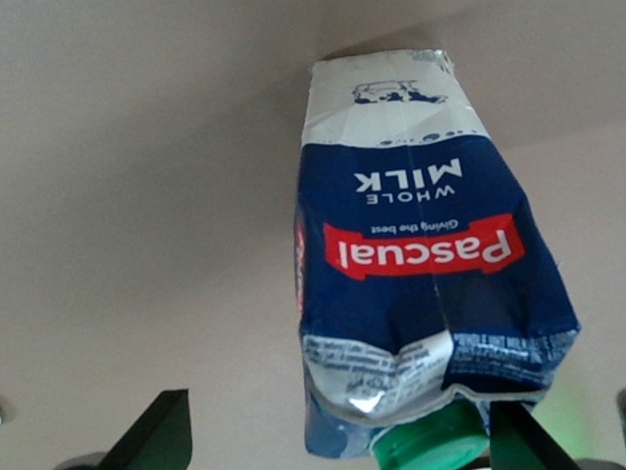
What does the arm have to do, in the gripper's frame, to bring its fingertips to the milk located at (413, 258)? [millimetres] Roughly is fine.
right 20, up 49, back 19
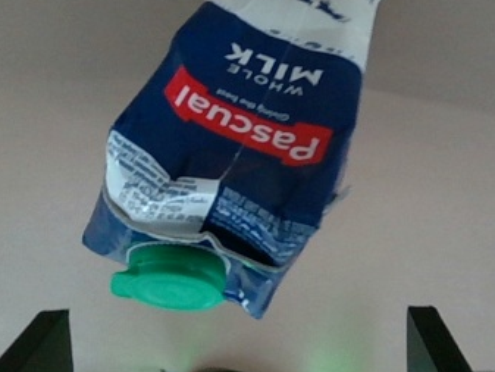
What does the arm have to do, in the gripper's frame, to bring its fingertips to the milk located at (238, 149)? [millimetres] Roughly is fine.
left 1, up 47, forward 13
